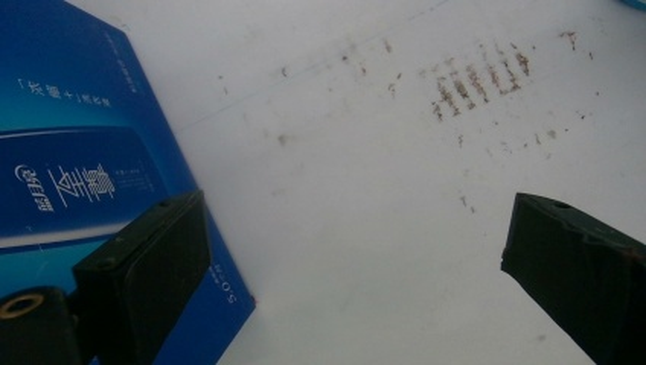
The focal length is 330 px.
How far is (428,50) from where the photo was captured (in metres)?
0.24

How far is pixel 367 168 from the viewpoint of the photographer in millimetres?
252

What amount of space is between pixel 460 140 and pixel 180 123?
217 millimetres

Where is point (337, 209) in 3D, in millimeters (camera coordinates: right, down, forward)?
(11, 20, 259)

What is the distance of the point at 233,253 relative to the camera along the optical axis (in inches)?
10.74

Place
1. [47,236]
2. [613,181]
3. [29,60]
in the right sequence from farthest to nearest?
1. [613,181]
2. [29,60]
3. [47,236]

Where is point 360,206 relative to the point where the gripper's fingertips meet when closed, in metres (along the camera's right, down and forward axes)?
(0.019, 0.010, 0.143)

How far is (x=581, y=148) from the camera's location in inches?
9.23

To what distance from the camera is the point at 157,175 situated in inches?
8.70

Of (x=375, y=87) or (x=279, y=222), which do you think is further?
(x=279, y=222)

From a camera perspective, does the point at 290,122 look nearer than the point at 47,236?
No

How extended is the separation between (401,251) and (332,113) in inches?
4.70

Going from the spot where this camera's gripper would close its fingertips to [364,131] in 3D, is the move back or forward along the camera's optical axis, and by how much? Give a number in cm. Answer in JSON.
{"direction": "forward", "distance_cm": 13.6}

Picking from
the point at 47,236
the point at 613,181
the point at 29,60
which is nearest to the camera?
the point at 47,236

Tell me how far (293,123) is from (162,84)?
0.11 m

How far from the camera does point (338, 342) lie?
273 millimetres

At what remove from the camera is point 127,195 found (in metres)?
0.19

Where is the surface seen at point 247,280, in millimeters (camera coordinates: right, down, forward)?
(-63, 81, 275)

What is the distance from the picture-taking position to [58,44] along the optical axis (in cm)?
18.6

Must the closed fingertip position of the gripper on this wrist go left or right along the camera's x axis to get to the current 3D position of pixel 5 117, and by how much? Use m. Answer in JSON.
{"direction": "left", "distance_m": 0.144}

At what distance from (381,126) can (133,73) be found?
0.621ft

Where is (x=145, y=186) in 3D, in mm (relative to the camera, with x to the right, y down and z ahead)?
(-111, 2, 205)

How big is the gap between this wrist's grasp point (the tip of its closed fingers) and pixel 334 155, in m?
0.14

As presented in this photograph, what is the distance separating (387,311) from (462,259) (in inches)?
2.82

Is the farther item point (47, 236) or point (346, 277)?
point (346, 277)

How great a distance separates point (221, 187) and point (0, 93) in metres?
0.14

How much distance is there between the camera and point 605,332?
0.07 metres
